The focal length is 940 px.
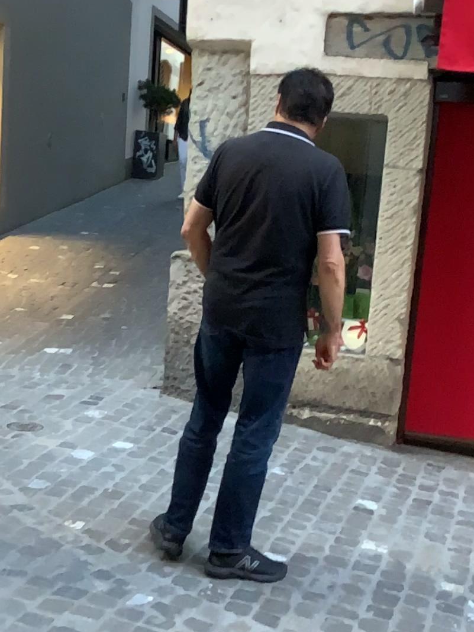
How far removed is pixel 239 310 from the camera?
10.1 feet

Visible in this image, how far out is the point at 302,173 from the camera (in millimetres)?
2930

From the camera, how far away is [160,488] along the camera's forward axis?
3.99 m

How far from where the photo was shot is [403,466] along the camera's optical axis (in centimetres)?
473

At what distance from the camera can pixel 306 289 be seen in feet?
9.93

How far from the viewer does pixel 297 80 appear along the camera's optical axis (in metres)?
3.01

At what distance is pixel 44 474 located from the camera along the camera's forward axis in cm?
395

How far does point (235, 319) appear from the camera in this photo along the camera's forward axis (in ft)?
10.2

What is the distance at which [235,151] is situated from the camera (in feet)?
9.87

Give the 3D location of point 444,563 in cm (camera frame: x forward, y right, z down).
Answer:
(355, 80, 95)
